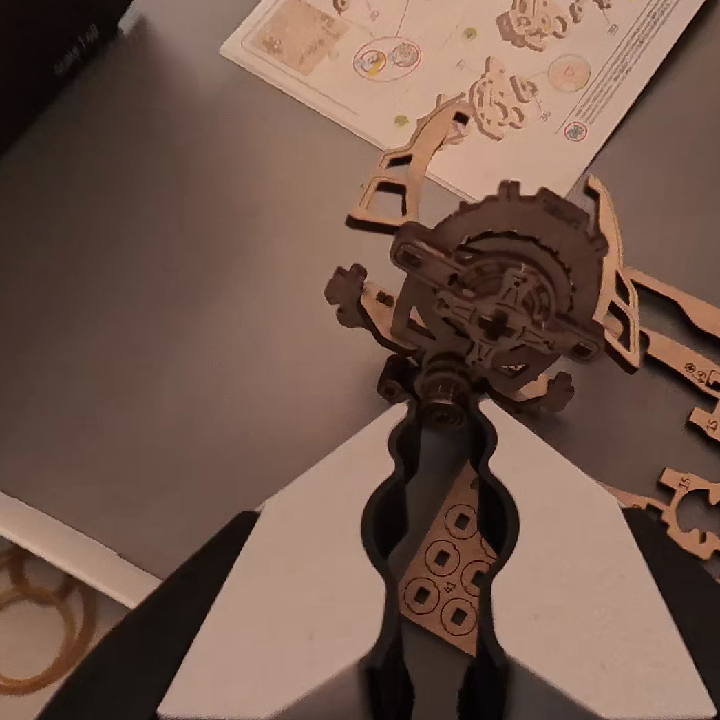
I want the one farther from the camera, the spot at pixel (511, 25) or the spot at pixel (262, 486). spot at pixel (511, 25)
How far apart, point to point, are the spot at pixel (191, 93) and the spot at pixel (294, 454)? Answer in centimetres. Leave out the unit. 14.4
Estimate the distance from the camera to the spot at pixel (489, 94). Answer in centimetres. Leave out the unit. 21.4
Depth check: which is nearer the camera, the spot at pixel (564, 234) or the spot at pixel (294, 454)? spot at pixel (564, 234)
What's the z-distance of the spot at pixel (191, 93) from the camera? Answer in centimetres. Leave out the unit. 23.6
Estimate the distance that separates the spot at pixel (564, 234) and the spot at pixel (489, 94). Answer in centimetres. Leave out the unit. 11.5
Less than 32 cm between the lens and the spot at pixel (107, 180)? Yes
